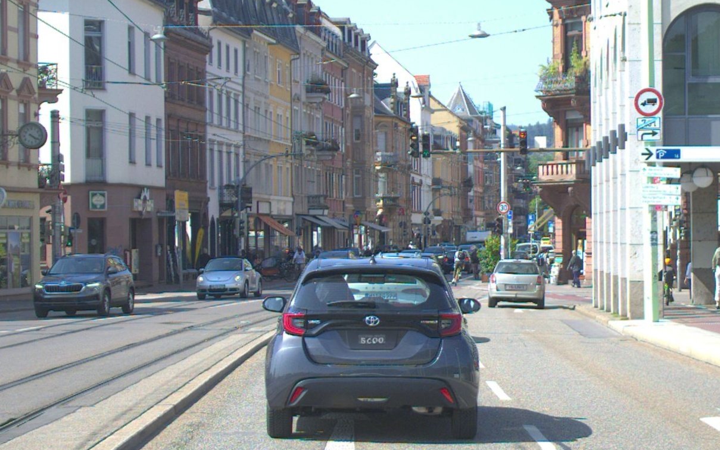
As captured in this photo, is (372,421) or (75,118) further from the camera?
(75,118)

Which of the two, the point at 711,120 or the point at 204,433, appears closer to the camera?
the point at 204,433

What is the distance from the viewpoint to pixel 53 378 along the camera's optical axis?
2422 cm

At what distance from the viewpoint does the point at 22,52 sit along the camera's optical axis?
230 ft

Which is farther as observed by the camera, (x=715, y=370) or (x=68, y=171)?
(x=68, y=171)

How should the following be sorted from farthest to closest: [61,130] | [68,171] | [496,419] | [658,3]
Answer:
1. [68,171]
2. [61,130]
3. [658,3]
4. [496,419]

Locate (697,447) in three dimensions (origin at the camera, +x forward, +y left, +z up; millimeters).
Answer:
(16356, -2717, -1778)

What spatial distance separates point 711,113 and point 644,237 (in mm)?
3986

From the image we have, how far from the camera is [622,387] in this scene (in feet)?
75.0

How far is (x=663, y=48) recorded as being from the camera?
44343 millimetres

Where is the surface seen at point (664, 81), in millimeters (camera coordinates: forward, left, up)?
(44318, -6630, 3104)

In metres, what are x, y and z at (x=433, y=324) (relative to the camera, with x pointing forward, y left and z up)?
(16.01, -0.58, -0.77)

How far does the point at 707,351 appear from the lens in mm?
30482

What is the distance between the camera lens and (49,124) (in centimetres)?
6867

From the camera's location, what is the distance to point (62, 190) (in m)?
74.5

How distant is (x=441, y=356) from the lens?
1607 centimetres

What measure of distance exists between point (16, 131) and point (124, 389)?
161 feet

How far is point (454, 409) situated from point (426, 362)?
43 cm

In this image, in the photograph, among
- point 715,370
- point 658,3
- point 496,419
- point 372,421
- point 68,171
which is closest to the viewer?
point 372,421

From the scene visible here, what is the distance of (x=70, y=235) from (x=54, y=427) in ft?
203

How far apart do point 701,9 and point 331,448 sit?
30078 mm

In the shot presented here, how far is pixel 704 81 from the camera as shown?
44438mm

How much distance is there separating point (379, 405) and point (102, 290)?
35.7 meters
